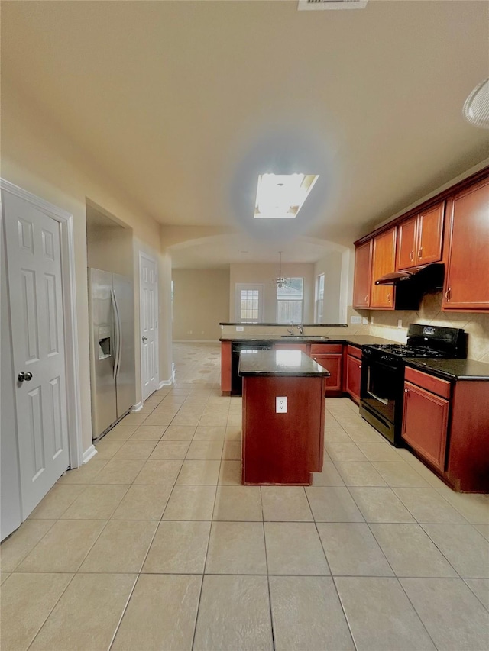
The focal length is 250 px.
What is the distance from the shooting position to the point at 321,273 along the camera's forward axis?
286 inches

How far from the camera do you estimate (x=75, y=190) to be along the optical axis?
6.74ft

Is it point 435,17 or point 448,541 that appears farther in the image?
point 448,541

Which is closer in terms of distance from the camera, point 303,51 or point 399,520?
point 303,51

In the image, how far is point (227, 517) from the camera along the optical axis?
1609 millimetres

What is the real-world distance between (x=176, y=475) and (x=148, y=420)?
1.15 m

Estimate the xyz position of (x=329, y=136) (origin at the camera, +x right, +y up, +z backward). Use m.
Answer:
(0.65, 1.44, -1.92)

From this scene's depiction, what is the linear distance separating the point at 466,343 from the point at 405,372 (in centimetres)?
68

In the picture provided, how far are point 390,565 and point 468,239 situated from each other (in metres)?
2.39

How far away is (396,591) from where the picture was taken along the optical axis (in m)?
1.19

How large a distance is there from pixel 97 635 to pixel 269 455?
3.95 feet

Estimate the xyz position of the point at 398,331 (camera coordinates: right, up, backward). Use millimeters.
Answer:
(2101, -83, -3432)

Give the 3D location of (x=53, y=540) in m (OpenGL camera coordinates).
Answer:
(-1.09, -1.23, -1.44)

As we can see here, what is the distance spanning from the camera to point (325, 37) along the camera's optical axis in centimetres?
121

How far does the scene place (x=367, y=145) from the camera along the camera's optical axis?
200 cm

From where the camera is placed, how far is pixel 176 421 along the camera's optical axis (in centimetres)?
296

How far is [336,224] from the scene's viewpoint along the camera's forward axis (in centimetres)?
396

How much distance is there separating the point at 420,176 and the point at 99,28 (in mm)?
2765

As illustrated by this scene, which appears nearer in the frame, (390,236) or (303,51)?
(303,51)

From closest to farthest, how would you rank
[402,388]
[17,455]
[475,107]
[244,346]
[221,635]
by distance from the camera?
[221,635] < [475,107] < [17,455] < [402,388] < [244,346]

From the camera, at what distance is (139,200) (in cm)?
307

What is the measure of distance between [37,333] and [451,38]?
2.80 m

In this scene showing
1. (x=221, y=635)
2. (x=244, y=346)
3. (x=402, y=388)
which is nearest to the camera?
(x=221, y=635)
